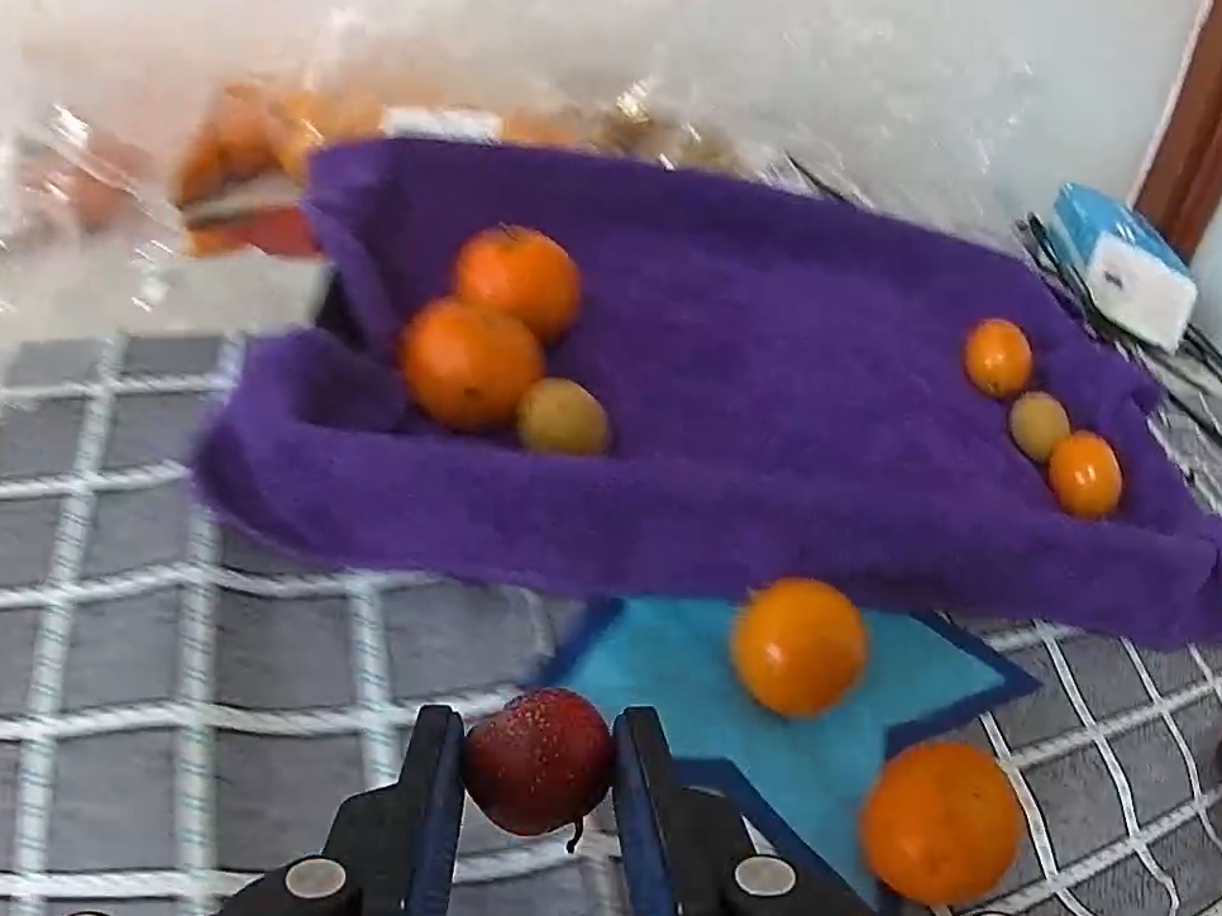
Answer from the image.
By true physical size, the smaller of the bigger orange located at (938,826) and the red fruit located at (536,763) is the red fruit.
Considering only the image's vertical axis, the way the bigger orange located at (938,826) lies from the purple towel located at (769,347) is down.
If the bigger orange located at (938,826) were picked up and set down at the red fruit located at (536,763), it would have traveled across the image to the left.
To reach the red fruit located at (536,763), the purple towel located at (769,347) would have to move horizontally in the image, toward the left.
